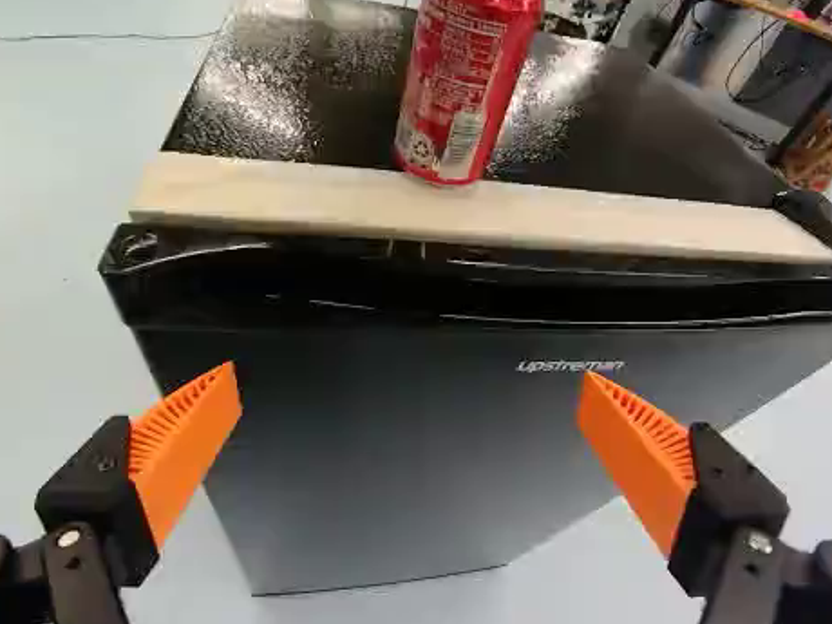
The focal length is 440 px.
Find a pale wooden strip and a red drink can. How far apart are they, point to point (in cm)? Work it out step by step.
Pale wooden strip: at (485, 212), depth ≈ 24.9 cm
Red drink can: at (471, 66), depth ≈ 20.3 cm
Gap across the image ≈ 6.3 cm
Depth gap = 24.9 - 20.3 = 4.6 cm
Straight-line distance = √(gap across the image² + depth gap²) = √(6.3² + 4.6²) = 7.8 cm
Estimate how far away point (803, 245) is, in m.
0.295
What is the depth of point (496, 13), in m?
0.186
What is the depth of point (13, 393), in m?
0.848
